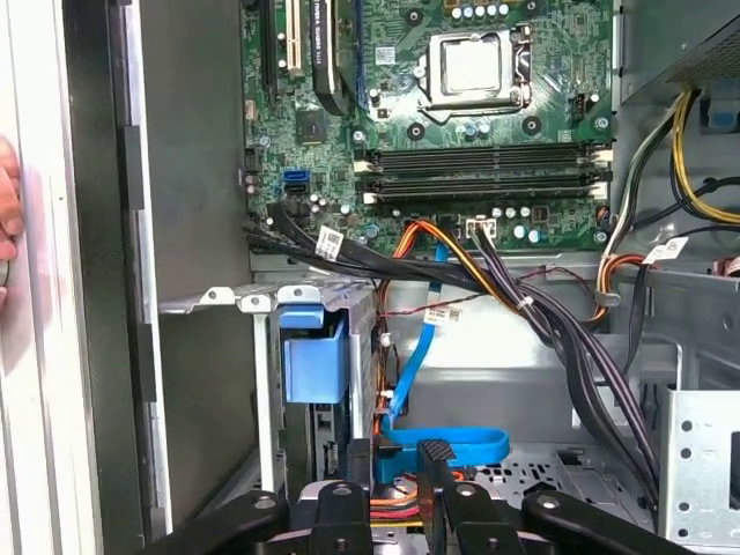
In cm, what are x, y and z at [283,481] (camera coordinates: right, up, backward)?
(-3.6, -8.4, -19.5)

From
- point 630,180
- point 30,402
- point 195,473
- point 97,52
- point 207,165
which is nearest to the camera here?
point 97,52

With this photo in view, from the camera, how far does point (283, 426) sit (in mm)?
193

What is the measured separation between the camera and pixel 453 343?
0.34 meters

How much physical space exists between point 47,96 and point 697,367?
1.553 ft

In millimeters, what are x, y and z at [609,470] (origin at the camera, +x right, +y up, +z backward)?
(161, -124, -303)

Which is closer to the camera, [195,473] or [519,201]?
[195,473]

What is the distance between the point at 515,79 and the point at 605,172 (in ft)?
0.27

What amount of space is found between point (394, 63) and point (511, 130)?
90 mm

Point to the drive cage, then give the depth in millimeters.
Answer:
(313, 347), 183 millimeters

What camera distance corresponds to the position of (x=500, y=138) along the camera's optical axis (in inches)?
11.82

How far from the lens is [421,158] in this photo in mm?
301

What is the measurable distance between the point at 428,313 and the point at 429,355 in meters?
0.07

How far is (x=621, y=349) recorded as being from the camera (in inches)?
10.00

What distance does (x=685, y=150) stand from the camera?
0.29 m

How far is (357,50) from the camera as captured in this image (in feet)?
0.96

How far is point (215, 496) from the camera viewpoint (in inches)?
10.37

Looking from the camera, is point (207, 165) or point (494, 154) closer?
point (207, 165)

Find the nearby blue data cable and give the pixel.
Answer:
(421,347)
